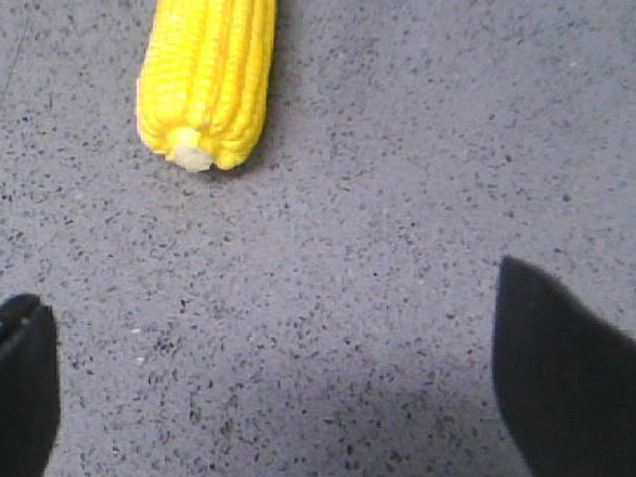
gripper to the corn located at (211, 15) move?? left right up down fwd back Left by 26 millimeters; up by 17 millimeters; forward by 186 millimeters
